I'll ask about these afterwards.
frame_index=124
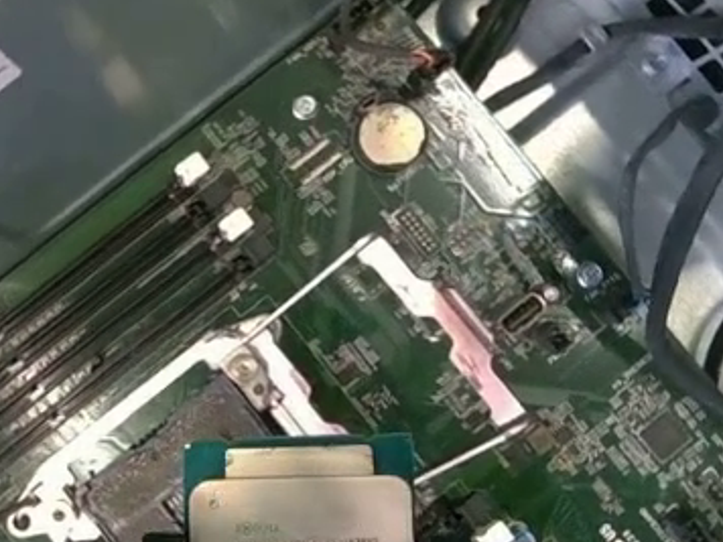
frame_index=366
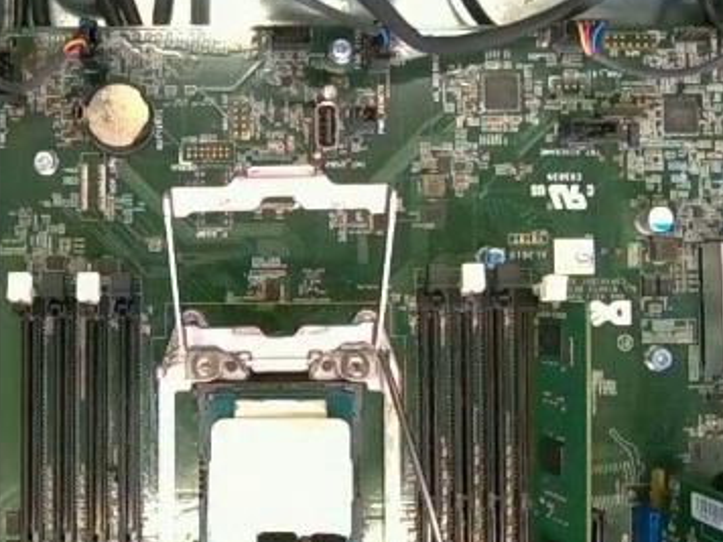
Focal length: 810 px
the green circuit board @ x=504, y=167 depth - 266 millimetres.
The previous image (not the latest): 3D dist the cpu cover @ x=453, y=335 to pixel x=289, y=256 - 55 millimetres.
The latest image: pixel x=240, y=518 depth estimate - 243 millimetres.
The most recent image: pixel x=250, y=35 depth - 256 millimetres.
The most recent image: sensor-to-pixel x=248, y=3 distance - 270 millimetres.
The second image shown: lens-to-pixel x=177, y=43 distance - 253 millimetres.
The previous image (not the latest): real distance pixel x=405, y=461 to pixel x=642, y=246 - 144 millimetres.
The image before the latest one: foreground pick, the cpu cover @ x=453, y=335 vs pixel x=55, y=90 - Pixel x=55, y=90.
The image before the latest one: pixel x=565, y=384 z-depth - 254 millimetres.
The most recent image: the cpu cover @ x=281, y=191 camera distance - 251 millimetres.
